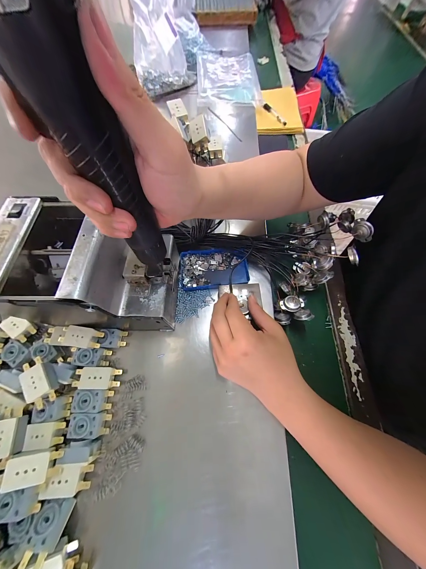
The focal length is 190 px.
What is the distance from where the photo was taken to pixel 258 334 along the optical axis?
215 millimetres

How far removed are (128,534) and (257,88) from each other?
3.227 feet

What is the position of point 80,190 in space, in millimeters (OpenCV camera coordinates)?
(-82, -58, 116)

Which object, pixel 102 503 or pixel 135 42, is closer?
pixel 102 503

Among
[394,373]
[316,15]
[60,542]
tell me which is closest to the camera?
[60,542]

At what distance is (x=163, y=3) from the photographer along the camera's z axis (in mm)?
513

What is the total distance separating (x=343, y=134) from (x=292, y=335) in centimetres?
28.8

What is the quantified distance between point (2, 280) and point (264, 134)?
628mm

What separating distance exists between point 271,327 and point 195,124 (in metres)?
0.341

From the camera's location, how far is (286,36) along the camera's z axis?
94.4 centimetres

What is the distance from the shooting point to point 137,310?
227 mm

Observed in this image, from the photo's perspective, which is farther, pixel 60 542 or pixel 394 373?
pixel 394 373

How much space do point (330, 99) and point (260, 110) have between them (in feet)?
7.200

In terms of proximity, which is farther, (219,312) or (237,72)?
(237,72)

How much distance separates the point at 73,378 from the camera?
25.4cm

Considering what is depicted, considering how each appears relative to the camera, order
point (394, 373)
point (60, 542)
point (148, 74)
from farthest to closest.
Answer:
point (148, 74)
point (394, 373)
point (60, 542)

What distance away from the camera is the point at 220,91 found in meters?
0.537

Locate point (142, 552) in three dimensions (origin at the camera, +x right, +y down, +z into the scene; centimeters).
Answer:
(-7.9, 30.0, 21.0)

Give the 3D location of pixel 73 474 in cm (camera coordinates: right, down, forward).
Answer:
(-16.1, 21.9, 21.7)

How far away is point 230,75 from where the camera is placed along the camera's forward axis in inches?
22.98

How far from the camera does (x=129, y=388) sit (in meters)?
0.260

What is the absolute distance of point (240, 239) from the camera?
1.046 feet

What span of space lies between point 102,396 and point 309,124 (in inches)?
73.37
